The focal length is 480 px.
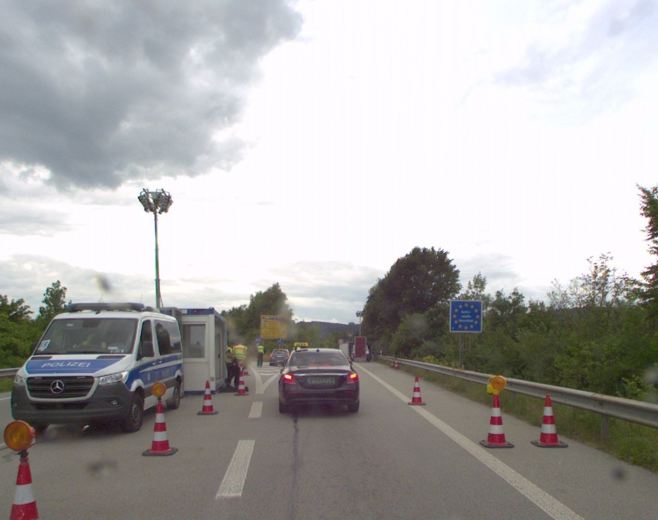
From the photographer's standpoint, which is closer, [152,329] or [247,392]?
[152,329]

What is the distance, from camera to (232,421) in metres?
9.47

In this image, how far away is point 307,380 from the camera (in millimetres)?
9954

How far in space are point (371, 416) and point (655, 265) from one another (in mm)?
9979

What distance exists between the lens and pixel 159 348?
10294 millimetres

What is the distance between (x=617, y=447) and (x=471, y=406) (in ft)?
18.6

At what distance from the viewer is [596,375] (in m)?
11.9

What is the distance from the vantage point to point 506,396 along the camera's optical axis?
11583 millimetres

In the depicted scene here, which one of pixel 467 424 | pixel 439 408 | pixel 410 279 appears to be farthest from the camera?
pixel 410 279

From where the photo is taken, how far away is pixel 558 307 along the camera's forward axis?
19295mm

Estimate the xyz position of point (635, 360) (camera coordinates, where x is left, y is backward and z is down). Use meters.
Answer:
(-7.29, -11.40, 2.38)

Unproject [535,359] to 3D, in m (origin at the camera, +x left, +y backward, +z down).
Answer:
(-6.48, -14.99, 3.09)

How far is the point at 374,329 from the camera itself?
69.4 metres

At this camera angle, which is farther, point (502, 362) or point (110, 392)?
point (502, 362)

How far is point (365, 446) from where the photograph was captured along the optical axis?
6.90 metres

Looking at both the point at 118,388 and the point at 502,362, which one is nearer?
the point at 118,388

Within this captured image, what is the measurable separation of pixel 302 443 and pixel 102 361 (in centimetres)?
374

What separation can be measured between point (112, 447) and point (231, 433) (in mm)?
1985

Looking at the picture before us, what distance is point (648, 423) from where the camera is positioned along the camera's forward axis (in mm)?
6079

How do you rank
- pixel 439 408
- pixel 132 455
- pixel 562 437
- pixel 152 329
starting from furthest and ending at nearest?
1. pixel 439 408
2. pixel 152 329
3. pixel 562 437
4. pixel 132 455

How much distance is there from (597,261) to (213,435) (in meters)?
16.3

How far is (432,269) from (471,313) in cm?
3051

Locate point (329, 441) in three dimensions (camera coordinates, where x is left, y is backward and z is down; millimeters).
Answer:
(-2, -7338, 2839)
